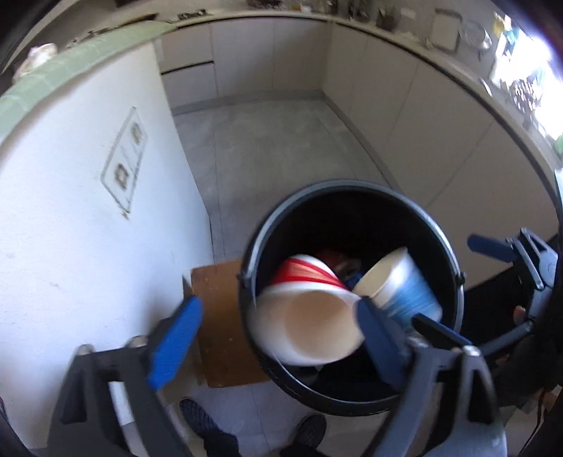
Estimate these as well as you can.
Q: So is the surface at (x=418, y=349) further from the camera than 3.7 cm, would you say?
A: yep
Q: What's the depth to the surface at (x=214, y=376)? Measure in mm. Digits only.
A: 335
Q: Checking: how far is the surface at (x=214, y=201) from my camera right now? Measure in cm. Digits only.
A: 102.7
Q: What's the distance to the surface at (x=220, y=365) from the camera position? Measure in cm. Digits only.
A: 34.6
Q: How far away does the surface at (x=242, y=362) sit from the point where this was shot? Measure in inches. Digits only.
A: 13.8
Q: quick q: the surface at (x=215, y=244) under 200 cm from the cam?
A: yep
